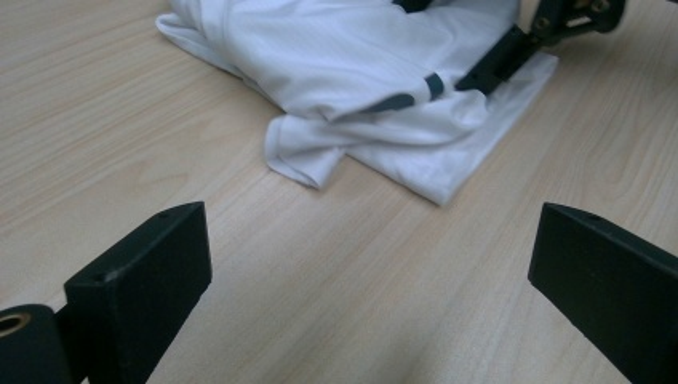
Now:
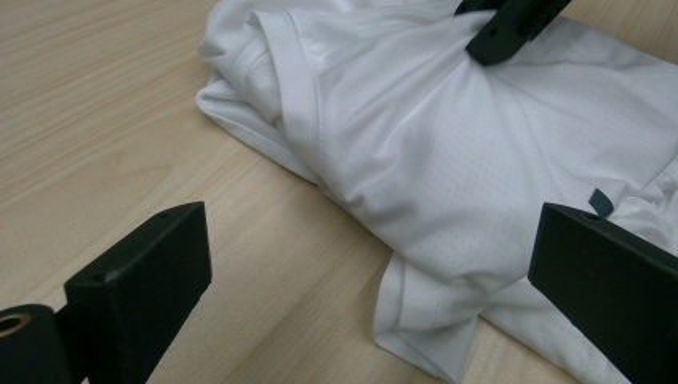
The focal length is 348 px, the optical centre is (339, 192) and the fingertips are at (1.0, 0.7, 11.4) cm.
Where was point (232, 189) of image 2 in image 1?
[245, 195]
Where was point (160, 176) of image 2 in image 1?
[179, 184]
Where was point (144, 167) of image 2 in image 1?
[164, 175]
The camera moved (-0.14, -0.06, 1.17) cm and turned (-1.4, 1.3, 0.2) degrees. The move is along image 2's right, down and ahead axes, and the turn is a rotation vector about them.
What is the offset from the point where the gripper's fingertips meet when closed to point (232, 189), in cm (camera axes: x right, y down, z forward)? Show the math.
Same point in image 1: (245, 195)
Lens distortion: small
Corrected for the turn = (245, 195) rotated by (1.4, -1.3, -0.2) degrees = (236, 187)
Shift in x = 236 - 232 = 4 px, too small to triangulate
Depth by eye ≈ 15.8 cm
Right of the camera = (x - centre x) × depth / focal length = (232 - 339) × 15.8 / 348 = -4.9 cm
Down from the camera = (y - centre y) × depth / focal length = (189 - 192) × 15.8 / 348 = -0.1 cm
From the fingertips = (right, down, depth) - fingertips = (-4.9, -0.1, 15.8) - (1.0, 0.7, 11.4) = (-5.9, -0.8, 4.4) cm
Between the fingers? no
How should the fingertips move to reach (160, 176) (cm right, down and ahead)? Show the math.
Same point in image 1: (179, 184)
Lens distortion: small
Corrected for the turn = (179, 184) rotated by (1.4, -1.3, -0.2) degrees = (169, 176)
Shift in x = 169 - 160 = 9 px, too small to triangulate
Depth by eye ≈ 15.8 cm
Right of the camera = (x - centre x) × depth / focal length = (160 - 339) × 15.8 / 348 = -8.1 cm
Down from the camera = (y - centre y) × depth / focal length = (176 - 192) × 15.8 / 348 = -0.7 cm
From the fingertips = (right, down, depth) - fingertips = (-8.1, -0.7, 15.8) - (1.0, 0.7, 11.4) = (-9.1, -1.4, 4.4) cm
Between the fingers? no
